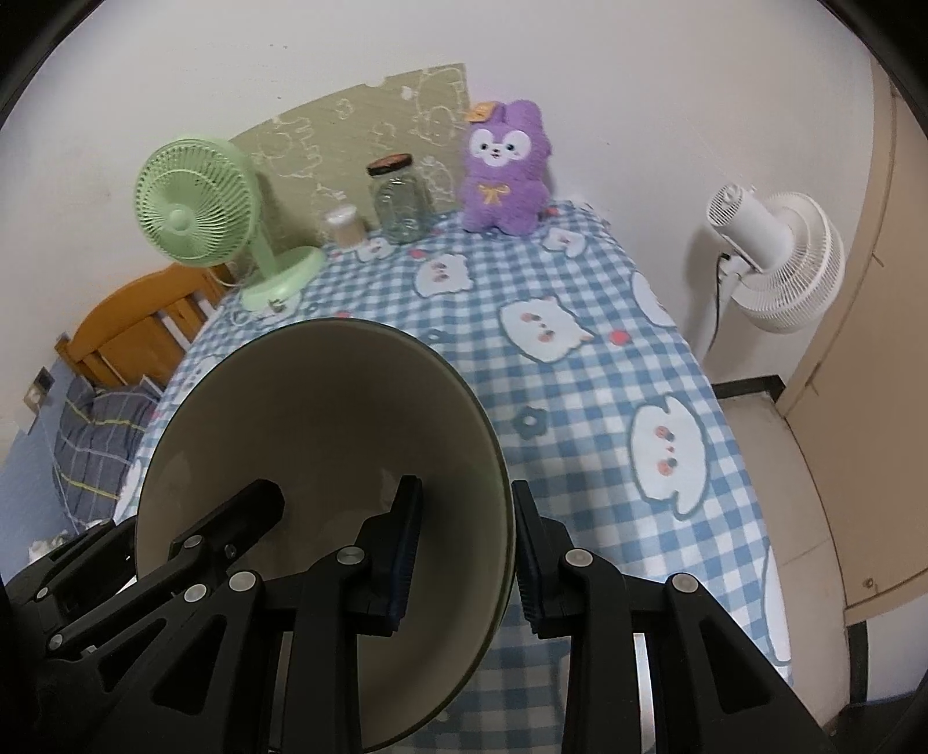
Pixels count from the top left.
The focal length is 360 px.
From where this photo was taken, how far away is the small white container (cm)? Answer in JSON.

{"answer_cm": 51.5}

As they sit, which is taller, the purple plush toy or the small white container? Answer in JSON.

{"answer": "purple plush toy"}

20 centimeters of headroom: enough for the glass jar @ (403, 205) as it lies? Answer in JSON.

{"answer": true}

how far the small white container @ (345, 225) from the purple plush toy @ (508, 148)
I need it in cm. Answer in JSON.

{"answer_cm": 28.5}

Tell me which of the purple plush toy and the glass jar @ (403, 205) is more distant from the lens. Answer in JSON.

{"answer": "glass jar"}

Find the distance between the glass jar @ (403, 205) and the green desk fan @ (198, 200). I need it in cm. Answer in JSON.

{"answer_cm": 30.1}

